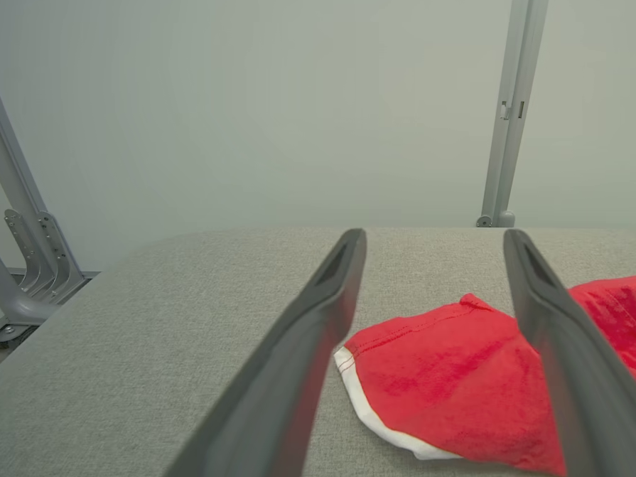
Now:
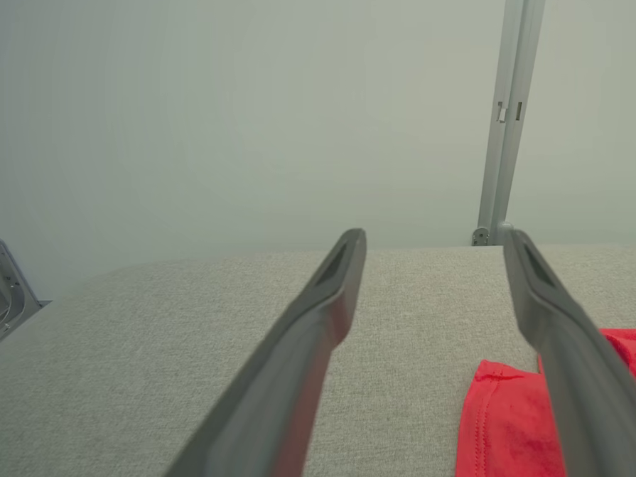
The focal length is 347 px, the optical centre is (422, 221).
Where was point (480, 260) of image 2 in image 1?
[481, 237]
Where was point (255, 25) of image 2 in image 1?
[287, 28]
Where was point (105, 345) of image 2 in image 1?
[175, 289]
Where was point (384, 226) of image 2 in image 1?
[396, 211]
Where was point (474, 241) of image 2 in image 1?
[477, 226]
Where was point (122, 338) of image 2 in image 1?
[188, 284]
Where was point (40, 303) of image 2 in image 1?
[84, 275]
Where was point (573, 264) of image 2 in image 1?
[560, 241]
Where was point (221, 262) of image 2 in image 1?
[261, 231]
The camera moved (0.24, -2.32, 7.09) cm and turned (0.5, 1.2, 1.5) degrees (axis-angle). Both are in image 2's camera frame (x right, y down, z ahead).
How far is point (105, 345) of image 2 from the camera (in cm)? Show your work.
In image 1: (175, 289)
Lens distortion: too large to triangulate
Depth ≈ 28.1 cm
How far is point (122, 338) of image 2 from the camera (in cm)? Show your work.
In image 1: (188, 284)
Lens distortion: too large to triangulate
Depth ≈ 28.8 cm
